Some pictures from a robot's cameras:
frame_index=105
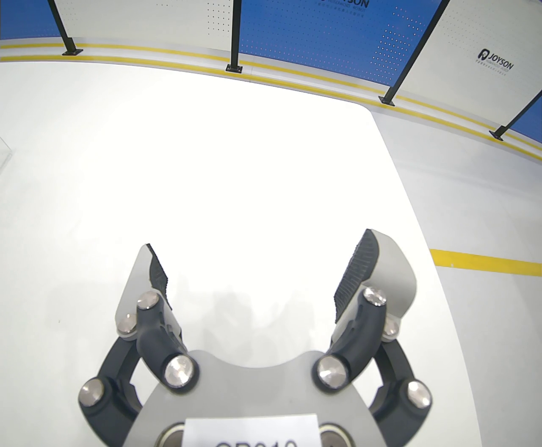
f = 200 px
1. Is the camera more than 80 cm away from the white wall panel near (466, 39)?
yes
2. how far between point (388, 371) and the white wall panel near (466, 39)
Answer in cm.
255 cm
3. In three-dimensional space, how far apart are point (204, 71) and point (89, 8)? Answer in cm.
77 cm
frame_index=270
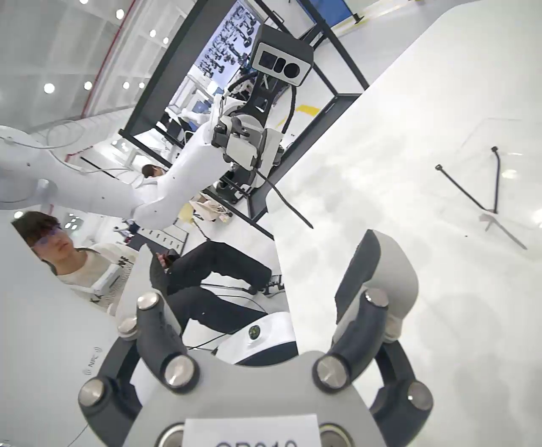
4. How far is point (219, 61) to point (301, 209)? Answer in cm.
354 cm
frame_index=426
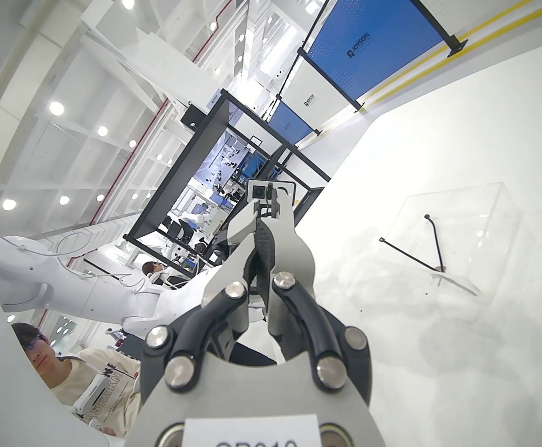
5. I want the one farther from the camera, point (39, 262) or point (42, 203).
point (42, 203)
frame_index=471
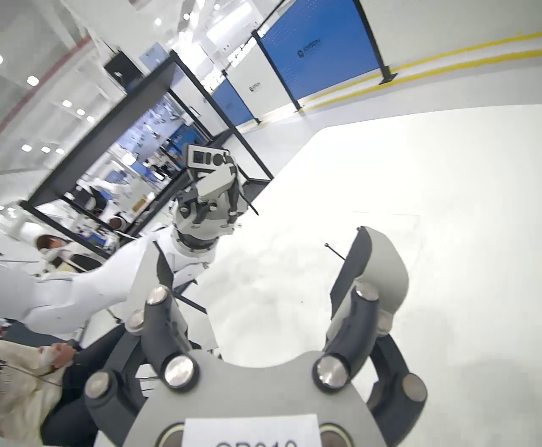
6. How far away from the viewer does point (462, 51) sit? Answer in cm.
107 cm
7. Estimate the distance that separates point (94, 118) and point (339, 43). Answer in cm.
327 cm
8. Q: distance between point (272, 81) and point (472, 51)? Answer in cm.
173 cm
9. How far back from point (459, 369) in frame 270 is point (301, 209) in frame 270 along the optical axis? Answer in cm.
27 cm
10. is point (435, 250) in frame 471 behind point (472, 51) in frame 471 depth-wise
no
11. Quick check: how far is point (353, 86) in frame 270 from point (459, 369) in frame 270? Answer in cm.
194 cm
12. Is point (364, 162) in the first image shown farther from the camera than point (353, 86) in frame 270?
no
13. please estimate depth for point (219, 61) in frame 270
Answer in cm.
298 cm
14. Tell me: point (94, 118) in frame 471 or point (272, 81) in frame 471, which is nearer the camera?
point (272, 81) in frame 471
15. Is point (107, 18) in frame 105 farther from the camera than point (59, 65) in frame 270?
no
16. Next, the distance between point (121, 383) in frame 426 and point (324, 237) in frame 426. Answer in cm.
67 cm
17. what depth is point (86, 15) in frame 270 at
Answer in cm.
195 cm
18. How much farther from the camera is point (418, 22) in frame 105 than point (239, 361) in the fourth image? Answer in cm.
106 cm
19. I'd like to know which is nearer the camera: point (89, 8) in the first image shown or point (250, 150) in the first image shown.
point (250, 150) in the first image shown
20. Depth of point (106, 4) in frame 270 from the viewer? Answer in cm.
205 cm
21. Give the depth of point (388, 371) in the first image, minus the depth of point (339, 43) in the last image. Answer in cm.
-145 cm
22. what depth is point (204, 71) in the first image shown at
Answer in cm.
143 cm
